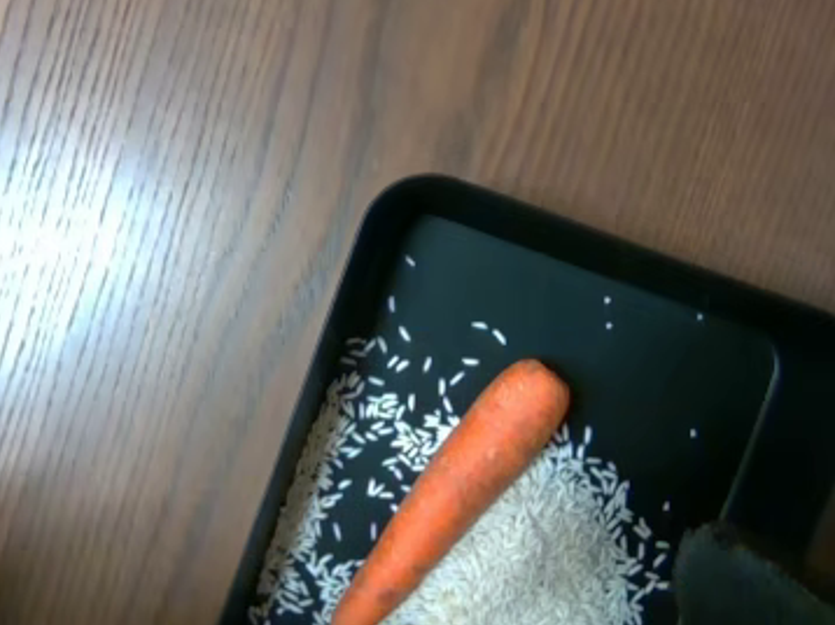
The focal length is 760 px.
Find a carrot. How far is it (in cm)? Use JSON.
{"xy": [500, 437], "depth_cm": 27.7}
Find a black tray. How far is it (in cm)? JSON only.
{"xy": [719, 376], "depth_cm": 29.8}
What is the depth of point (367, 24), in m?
0.298
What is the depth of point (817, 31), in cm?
29.3
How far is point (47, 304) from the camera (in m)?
0.309
